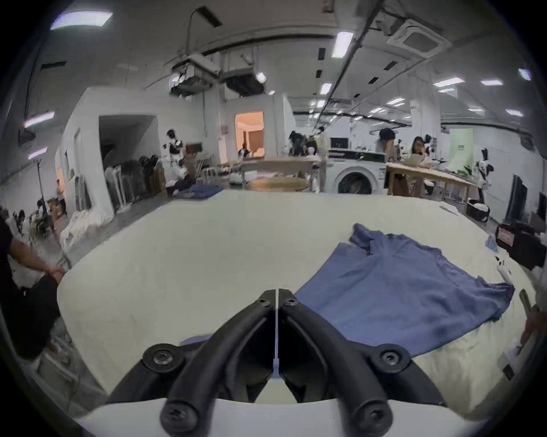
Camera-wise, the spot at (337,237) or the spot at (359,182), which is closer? the spot at (337,237)
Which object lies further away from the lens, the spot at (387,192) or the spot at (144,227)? the spot at (387,192)
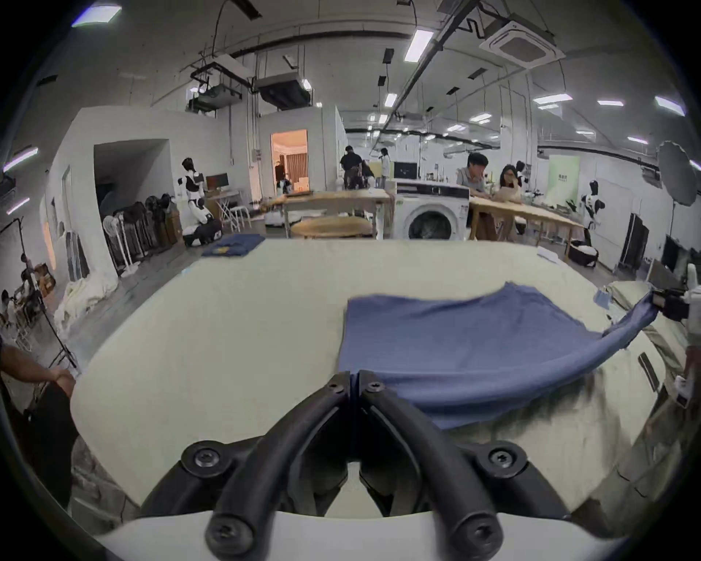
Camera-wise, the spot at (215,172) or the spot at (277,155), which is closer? the spot at (215,172)
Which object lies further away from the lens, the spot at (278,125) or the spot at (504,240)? the spot at (278,125)
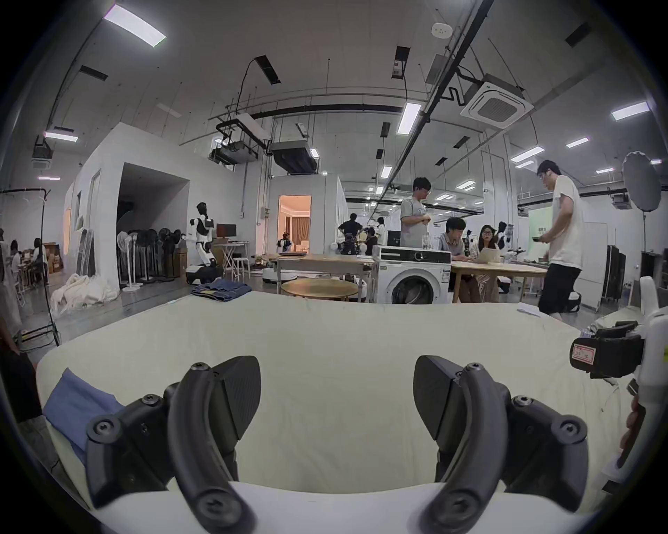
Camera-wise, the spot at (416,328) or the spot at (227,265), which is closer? the spot at (416,328)
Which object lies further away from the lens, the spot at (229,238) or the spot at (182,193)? the spot at (229,238)
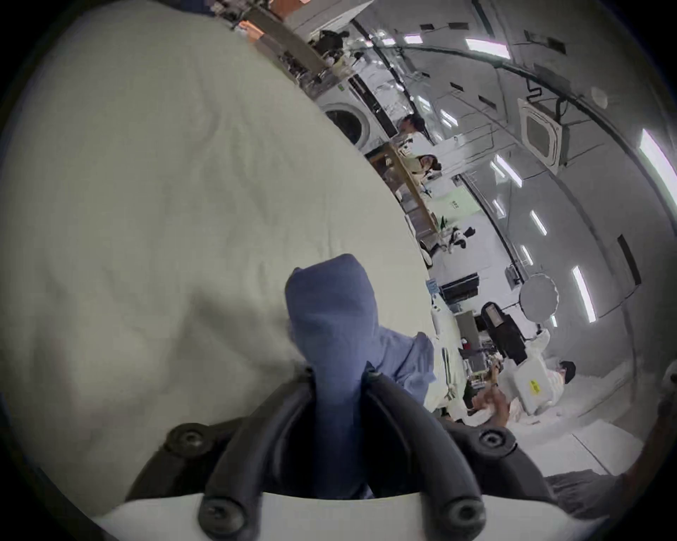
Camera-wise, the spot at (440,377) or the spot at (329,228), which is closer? the spot at (329,228)
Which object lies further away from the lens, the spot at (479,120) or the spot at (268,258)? the spot at (479,120)
